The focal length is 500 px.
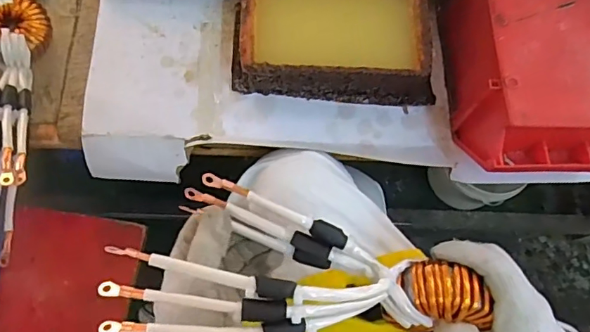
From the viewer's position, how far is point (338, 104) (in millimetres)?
571

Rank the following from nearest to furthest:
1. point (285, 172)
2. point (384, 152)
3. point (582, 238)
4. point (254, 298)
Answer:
point (254, 298)
point (285, 172)
point (384, 152)
point (582, 238)

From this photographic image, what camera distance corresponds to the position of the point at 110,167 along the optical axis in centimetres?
55.6

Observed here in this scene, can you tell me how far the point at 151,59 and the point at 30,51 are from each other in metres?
0.14

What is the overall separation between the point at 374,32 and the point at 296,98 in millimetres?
122

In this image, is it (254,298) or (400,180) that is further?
(400,180)

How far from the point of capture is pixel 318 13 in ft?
1.89

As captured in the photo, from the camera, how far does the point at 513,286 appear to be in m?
0.37

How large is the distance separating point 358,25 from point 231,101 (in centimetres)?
17.4

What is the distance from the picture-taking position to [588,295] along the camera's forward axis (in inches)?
50.85

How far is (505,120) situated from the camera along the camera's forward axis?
0.46 m

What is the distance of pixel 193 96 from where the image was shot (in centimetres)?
56.0

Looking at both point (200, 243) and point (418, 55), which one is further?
point (418, 55)

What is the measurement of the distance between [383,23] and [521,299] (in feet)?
1.10

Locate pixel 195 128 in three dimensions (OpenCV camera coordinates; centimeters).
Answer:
(-11.0, -4.2, 54.6)

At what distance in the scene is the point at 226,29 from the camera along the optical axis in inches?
23.20

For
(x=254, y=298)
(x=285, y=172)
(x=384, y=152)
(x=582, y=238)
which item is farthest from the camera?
(x=582, y=238)

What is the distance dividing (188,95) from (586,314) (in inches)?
47.06

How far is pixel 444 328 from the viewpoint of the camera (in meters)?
0.39

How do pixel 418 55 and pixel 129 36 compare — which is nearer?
pixel 418 55

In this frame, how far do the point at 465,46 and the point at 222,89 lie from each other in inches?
10.73

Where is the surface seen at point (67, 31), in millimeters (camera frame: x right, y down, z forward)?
(-282, -168, 605)

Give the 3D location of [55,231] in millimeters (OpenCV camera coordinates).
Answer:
(-278, 75, 581)
